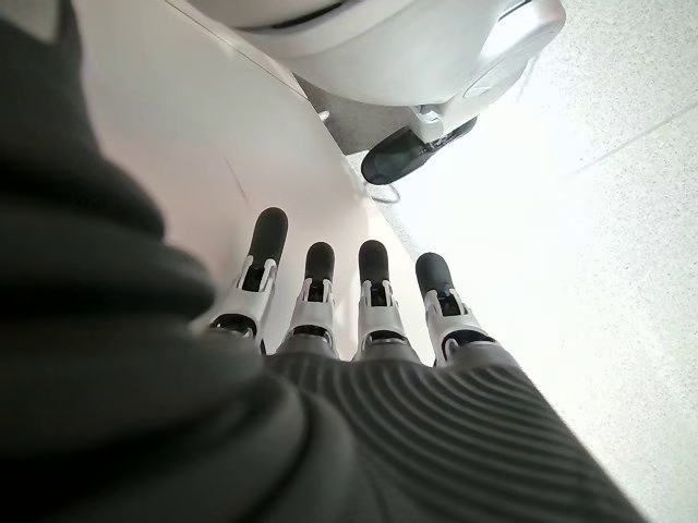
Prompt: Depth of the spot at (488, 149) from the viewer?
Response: The spot at (488, 149) sits about 46.7 cm away.

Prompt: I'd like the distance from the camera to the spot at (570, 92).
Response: The depth is 42.5 cm.

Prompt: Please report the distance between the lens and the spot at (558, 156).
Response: It's roughly 44.5 cm from the lens.

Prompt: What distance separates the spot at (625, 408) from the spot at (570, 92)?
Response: approx 46.8 cm

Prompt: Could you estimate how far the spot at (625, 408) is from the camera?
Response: It's about 48.6 cm away.

